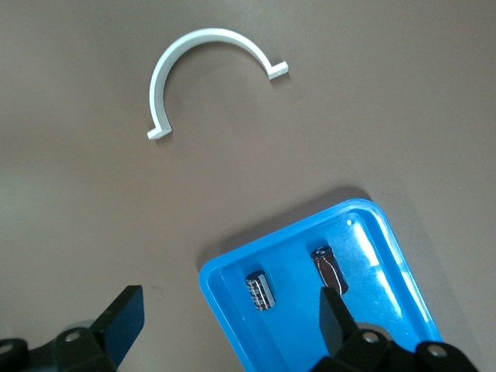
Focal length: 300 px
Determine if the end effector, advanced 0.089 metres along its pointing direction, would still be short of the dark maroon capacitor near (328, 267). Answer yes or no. yes
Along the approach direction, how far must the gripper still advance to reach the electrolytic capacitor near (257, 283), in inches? Still 9.2 inches.
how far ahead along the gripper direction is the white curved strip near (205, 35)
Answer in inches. 8.6 inches.
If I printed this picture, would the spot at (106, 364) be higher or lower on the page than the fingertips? In the picture, the spot at (106, 364) appears lower than the fingertips.
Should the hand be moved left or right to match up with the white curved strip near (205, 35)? My answer: left.
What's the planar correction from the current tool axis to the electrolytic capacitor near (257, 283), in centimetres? Move 2.0 centimetres to the right and 8.5 centimetres down.
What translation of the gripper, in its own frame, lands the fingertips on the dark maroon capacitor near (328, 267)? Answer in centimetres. Measured from the fingertips in the gripper's own frame, the dark maroon capacitor near (328, 267) lies 11.1 centimetres to the right, 5.9 centimetres down and 22.0 centimetres forward.
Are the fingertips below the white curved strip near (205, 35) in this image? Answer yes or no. Yes.
